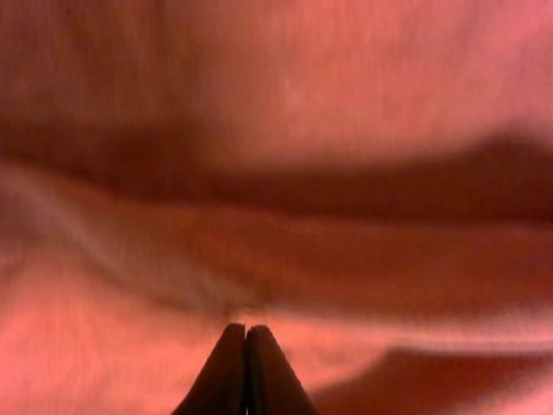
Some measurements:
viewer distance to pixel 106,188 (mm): 89
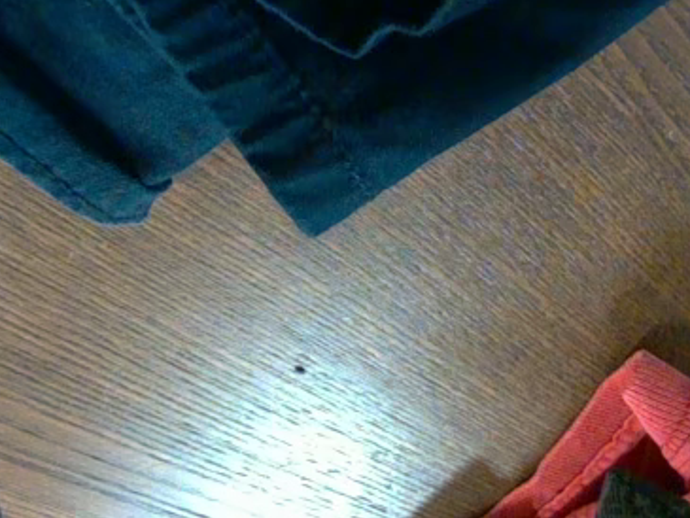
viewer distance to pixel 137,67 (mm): 90
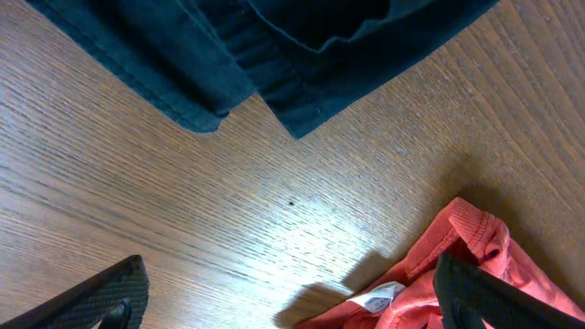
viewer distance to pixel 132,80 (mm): 85
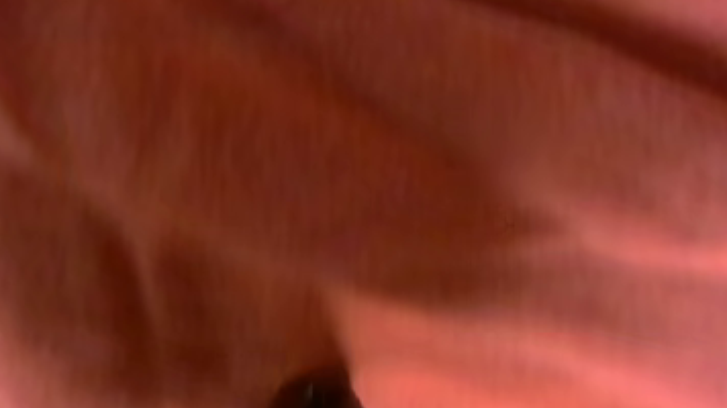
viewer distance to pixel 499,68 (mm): 72
